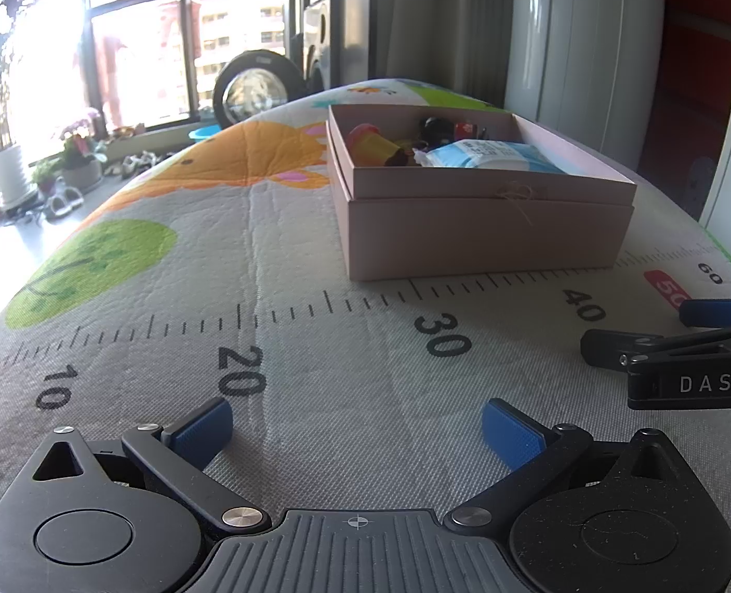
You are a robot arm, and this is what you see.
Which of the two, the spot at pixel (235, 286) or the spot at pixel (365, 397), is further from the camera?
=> the spot at pixel (235, 286)
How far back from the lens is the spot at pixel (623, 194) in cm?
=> 20.2 centimetres
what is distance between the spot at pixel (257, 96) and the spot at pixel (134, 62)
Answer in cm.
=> 121.8 centimetres
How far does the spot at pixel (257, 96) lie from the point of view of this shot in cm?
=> 157.6 centimetres
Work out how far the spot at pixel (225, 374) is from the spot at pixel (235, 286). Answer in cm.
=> 7.0 centimetres
